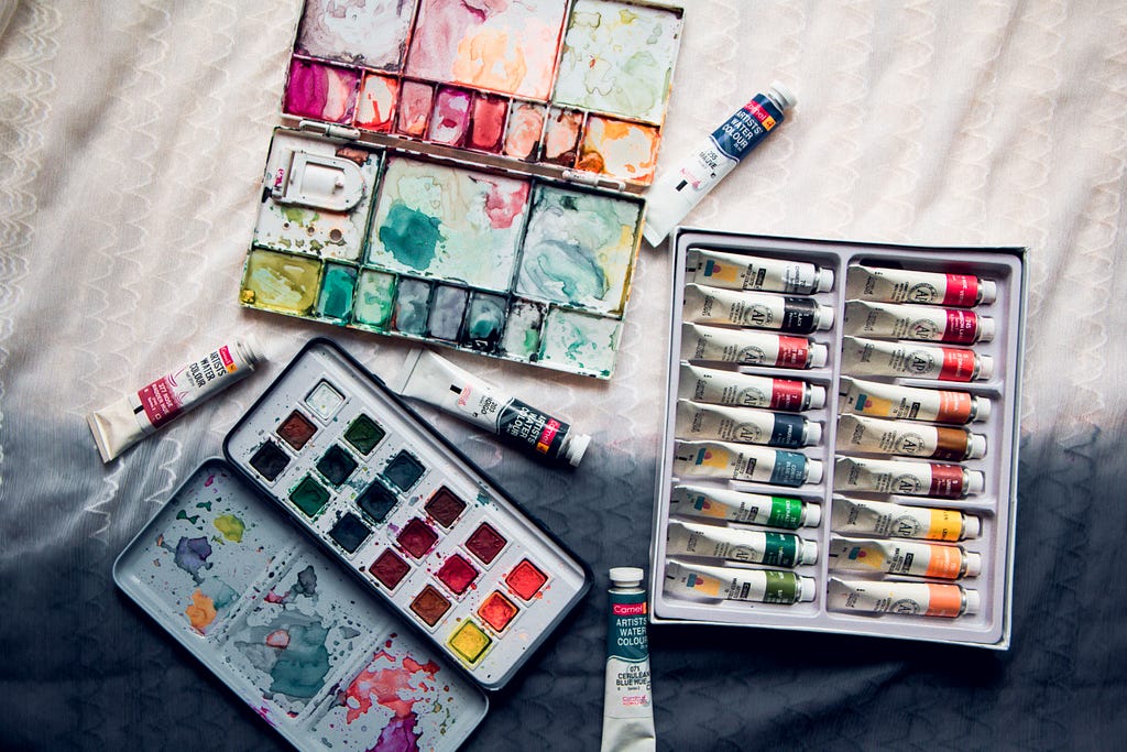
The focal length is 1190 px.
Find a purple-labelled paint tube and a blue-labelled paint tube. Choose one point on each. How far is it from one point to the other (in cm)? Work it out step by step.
Purple-labelled paint tube: at (172, 395), depth ~ 53.3 cm
Blue-labelled paint tube: at (713, 160), depth ~ 54.1 cm
Difference in the image plane ~ 26.5 cm
Depth difference = 54.1 - 53.3 = 0.8 cm
Distance = sqrt(difference in the image plane**2 + depth difference**2) = sqrt(26.5**2 + 0.8**2) = 26.5 cm
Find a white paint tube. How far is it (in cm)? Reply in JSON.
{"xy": [488, 409], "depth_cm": 53.4}
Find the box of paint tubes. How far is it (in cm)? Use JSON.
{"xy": [840, 437], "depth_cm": 53.4}
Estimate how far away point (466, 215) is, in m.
0.536
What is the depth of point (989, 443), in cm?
53.2
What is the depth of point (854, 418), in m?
0.530
